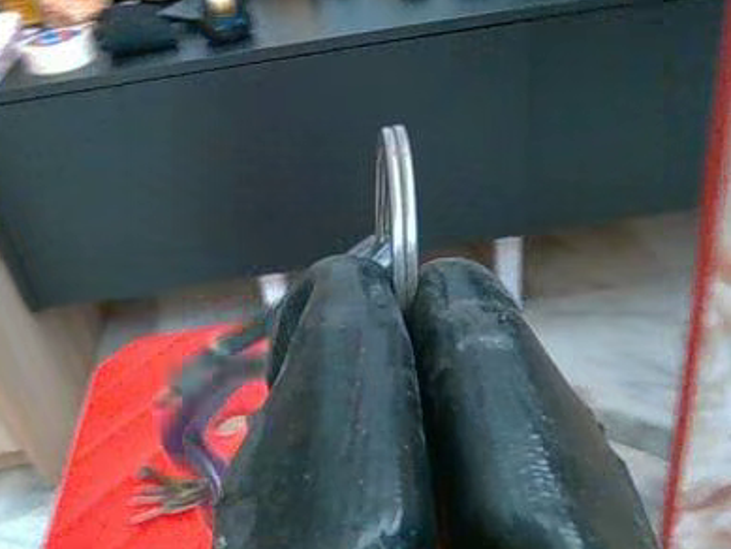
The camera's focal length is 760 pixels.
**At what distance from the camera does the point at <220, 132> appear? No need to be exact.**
~1027 millimeters.

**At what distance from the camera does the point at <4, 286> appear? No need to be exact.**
~1100 millimeters.

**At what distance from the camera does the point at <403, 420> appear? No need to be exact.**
~62 millimeters.

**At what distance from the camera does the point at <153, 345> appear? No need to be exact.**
~700 millimeters.

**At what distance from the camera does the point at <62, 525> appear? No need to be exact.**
~532 millimeters.

